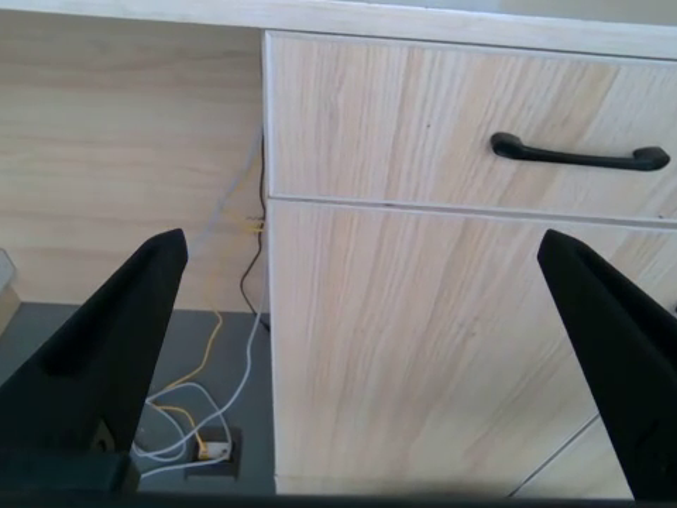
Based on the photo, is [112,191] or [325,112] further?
[112,191]

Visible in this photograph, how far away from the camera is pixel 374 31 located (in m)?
0.25

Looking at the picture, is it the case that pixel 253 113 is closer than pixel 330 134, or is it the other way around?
pixel 330 134

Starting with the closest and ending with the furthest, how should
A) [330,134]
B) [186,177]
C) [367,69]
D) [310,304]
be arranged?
1. [367,69]
2. [330,134]
3. [310,304]
4. [186,177]

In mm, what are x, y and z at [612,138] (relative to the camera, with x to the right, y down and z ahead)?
(169, -71, 294)

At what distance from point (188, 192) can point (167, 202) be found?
6.2 cm

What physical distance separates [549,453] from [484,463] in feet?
0.30

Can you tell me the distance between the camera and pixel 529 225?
0.34 metres

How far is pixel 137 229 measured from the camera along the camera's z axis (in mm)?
1104

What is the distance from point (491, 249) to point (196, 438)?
3.096 feet

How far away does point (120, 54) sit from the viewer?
0.81m

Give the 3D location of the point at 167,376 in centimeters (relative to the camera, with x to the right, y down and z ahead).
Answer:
(-42.8, 30.6, 117.1)

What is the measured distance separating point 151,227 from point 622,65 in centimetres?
102.3

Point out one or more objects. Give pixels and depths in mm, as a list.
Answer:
- drawers (447, 127): 290 mm

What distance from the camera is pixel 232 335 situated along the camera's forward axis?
125.2 cm

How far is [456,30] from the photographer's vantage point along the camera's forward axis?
24.7 cm

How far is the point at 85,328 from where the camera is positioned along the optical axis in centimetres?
8.9

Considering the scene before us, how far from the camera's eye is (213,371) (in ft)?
3.88
